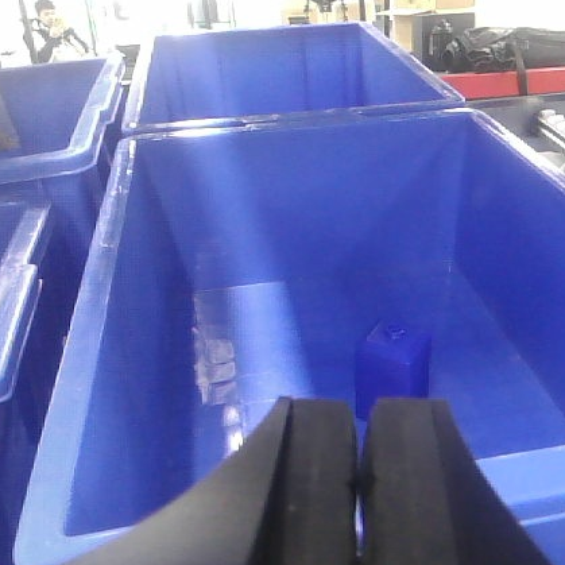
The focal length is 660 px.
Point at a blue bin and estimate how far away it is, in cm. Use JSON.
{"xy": [228, 78], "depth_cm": 105.9}
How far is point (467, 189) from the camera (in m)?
0.679
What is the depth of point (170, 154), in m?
0.630
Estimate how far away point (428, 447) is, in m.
0.105
